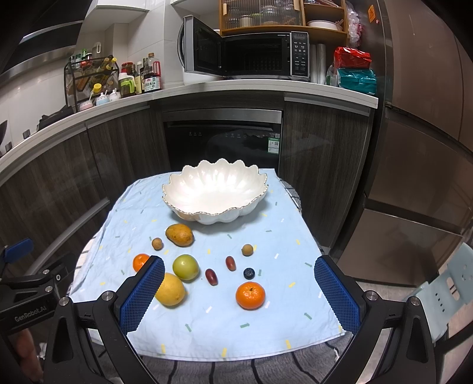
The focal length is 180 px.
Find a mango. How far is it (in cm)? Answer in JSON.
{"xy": [179, 235], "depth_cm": 37.1}
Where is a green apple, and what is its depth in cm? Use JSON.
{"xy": [185, 266], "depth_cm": 29.5}
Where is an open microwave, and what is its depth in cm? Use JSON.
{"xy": [248, 56], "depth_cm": 68.6}
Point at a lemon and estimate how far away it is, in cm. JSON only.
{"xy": [171, 289], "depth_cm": 25.0}
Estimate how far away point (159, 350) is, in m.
0.19
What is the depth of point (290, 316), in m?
0.25
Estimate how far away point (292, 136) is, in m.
0.63
